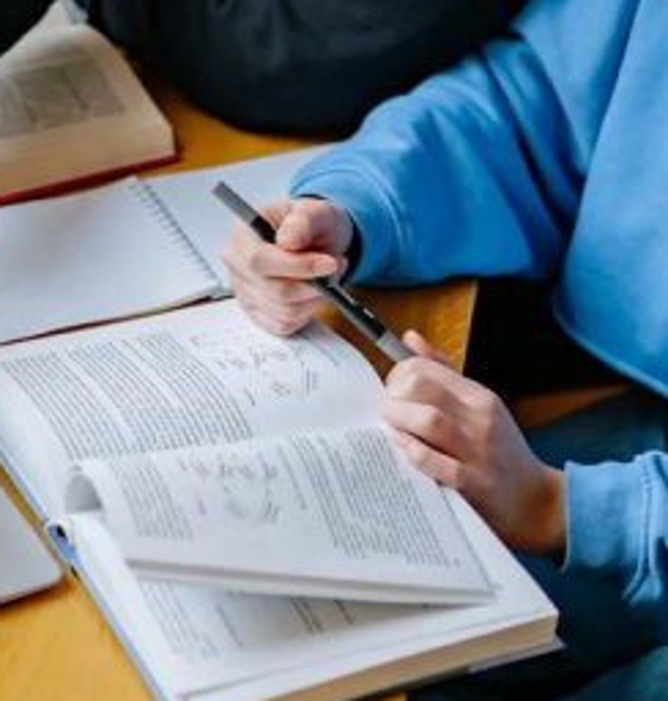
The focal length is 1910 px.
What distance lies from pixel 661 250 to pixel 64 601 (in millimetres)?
474

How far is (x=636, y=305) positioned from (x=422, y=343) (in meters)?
0.23

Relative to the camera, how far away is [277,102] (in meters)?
1.34

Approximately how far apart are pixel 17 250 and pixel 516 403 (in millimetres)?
403

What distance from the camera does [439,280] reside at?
4.08ft

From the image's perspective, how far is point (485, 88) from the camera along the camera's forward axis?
50.7 inches

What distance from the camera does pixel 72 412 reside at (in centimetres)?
103

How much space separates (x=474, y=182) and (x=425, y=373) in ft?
0.80

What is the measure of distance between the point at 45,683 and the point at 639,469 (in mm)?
339

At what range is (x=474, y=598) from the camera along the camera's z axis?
0.95 meters

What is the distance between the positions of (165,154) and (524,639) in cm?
51

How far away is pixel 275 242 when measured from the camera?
116cm

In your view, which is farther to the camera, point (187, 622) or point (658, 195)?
point (658, 195)

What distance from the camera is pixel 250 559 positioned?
91 centimetres

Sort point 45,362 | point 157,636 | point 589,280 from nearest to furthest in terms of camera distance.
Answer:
1. point 157,636
2. point 45,362
3. point 589,280

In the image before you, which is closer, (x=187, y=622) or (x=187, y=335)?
(x=187, y=622)

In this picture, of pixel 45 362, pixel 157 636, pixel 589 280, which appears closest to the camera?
pixel 157 636

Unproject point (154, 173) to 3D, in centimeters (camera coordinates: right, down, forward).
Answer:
(-12, -12, 132)

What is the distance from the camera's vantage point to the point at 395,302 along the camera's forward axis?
1222 mm

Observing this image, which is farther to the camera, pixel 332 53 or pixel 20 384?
pixel 332 53

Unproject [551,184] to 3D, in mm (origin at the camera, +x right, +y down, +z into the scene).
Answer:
(147, -112, 1298)

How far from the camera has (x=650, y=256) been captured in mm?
1236

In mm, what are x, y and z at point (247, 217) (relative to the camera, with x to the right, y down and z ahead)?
(-54, -83, 1187)
